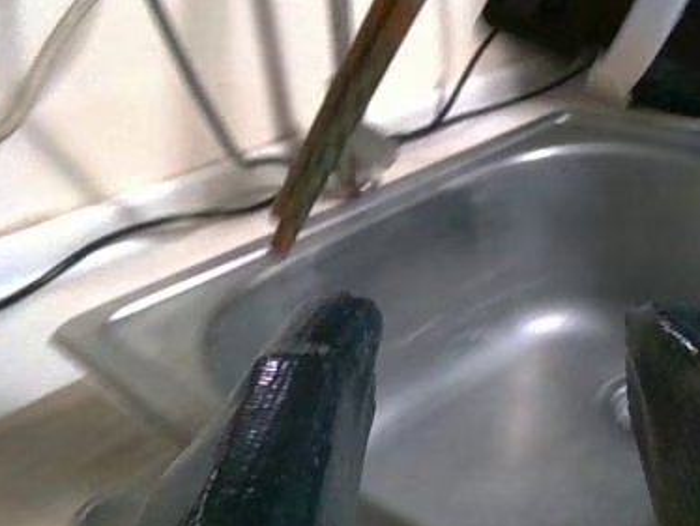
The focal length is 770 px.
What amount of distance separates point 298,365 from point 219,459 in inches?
0.58

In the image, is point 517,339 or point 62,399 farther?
point 517,339

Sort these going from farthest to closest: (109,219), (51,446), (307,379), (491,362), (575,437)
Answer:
(491,362), (575,437), (109,219), (51,446), (307,379)

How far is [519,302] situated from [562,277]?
0.051 metres

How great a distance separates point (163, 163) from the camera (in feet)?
1.850

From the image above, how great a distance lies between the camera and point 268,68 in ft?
1.982

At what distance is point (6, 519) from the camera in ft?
1.062

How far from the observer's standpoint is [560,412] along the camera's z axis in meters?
0.632

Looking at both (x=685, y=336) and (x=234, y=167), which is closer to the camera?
(x=685, y=336)

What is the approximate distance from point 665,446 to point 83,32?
48.4cm

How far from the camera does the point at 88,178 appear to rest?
20.80 inches

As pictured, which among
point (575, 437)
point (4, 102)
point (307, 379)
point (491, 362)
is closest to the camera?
point (307, 379)

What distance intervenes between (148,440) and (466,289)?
0.372 meters

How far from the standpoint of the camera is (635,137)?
680 millimetres

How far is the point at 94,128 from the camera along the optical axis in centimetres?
51.9

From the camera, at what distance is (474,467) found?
1.905ft

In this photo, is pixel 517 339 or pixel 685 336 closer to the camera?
pixel 685 336

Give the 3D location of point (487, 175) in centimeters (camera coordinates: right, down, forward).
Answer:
(12.2, -7.6, 65.4)

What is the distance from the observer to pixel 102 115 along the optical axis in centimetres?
51.9

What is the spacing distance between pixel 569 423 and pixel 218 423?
595 millimetres

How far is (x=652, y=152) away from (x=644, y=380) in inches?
24.55

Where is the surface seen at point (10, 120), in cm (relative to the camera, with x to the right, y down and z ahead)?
(-17.0, -7.2, 40.3)

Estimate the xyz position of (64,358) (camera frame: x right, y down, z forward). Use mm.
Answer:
(-155, 53, 433)
